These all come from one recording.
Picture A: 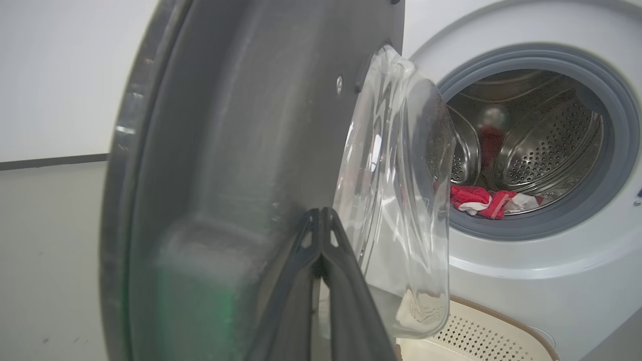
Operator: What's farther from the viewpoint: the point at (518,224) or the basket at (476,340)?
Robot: Of the point at (518,224) and the basket at (476,340), the more remote from the camera is the basket at (476,340).
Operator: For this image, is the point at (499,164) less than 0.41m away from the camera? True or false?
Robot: false
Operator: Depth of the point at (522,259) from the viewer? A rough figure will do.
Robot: The point at (522,259) sits 0.45m from the camera.
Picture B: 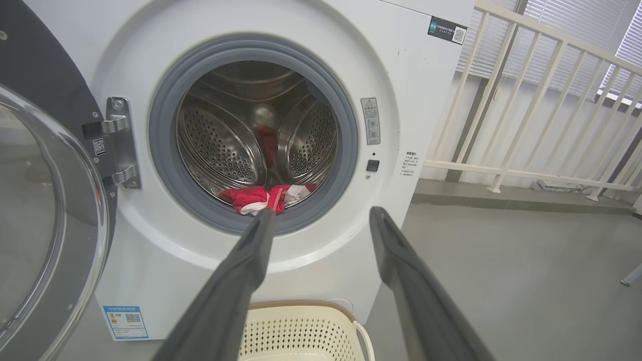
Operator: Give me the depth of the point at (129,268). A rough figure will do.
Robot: The point at (129,268) appears at a camera distance of 0.42m.
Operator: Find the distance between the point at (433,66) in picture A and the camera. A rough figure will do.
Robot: The depth of the point at (433,66) in picture A is 0.40m.
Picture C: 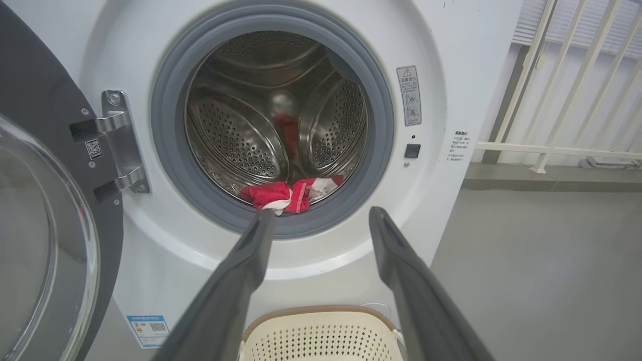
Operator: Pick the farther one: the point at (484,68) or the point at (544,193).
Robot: Comparing how far the point at (484,68) and the point at (544,193) are from the camera, the farther is the point at (544,193).
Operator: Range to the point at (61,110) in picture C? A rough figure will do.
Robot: The point at (61,110) in picture C lies at roughly 0.22m from the camera.
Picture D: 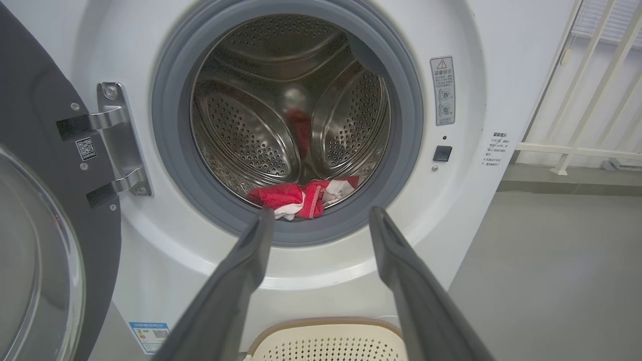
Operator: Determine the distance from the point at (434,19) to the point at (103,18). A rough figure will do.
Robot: The direct distance between the point at (434,19) and the point at (103,18) works out to 0.33m.
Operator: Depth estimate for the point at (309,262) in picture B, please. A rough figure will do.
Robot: Seen from the camera, the point at (309,262) in picture B lies at a depth of 0.50m.
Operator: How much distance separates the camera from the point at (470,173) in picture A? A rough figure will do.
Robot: The distance from the camera to the point at (470,173) in picture A is 0.77m.
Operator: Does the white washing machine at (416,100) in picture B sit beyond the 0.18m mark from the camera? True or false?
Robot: true
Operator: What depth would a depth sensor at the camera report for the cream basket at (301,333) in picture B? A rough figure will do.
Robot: The depth at the cream basket at (301,333) in picture B is 0.55m.
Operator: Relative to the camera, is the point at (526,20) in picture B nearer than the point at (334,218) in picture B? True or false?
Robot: false
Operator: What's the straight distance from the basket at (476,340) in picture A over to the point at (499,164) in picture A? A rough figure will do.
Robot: The point at (499,164) in picture A lies at a distance from the basket at (476,340) in picture A of about 0.48m.
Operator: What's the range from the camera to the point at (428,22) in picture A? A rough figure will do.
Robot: The range from the camera to the point at (428,22) in picture A is 0.36m.
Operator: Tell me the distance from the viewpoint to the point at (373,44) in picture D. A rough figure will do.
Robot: From the lens, the point at (373,44) in picture D is about 0.26m away.
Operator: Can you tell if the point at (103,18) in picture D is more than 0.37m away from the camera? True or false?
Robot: false
